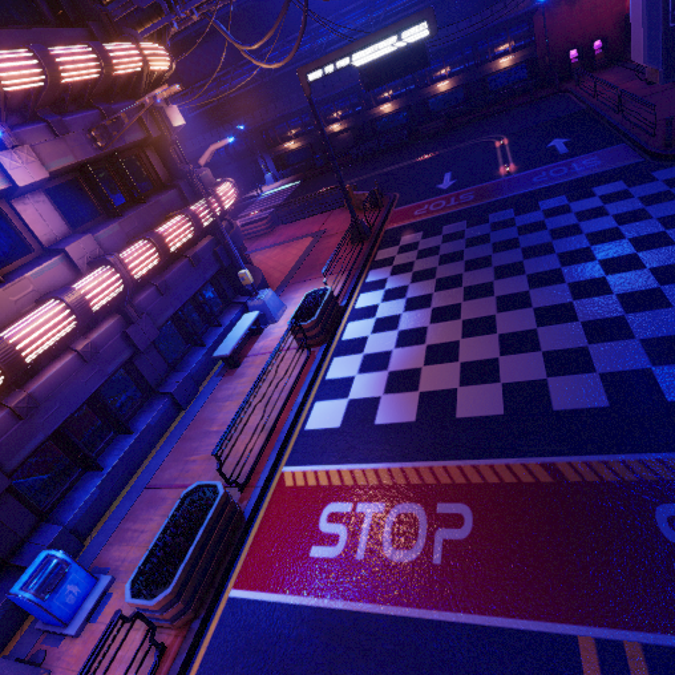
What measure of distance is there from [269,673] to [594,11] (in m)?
41.7

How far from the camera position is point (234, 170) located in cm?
4461

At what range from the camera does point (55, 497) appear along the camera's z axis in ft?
32.7

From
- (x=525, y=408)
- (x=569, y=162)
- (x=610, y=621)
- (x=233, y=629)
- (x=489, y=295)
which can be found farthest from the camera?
(x=569, y=162)

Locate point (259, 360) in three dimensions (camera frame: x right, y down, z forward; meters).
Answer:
(-2.48, 0.71, 13.65)

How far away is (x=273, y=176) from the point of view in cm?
4288

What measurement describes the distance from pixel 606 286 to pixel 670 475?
5.57 m

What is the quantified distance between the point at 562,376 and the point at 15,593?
35.7 ft

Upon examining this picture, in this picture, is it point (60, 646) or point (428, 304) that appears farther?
point (428, 304)

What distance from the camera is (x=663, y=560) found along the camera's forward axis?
5603mm

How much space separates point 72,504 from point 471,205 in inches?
689

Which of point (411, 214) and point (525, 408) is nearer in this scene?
point (525, 408)

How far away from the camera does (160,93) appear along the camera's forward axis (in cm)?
1018

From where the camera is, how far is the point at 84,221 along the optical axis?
1164 centimetres

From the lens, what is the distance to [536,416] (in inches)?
321

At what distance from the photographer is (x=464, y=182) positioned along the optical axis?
2131cm

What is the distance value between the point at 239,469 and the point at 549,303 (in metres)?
8.63

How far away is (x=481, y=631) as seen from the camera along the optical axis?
5.75 m

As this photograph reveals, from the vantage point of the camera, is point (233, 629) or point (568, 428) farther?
point (568, 428)

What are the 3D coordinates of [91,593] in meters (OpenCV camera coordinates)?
(-4.70, 4.86, 8.37)

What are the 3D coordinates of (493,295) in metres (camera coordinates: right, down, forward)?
(4.46, -1.22, 12.04)

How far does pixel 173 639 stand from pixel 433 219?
55.3ft

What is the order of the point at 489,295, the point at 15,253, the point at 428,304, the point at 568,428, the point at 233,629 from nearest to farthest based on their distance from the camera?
the point at 233,629 → the point at 568,428 → the point at 15,253 → the point at 489,295 → the point at 428,304
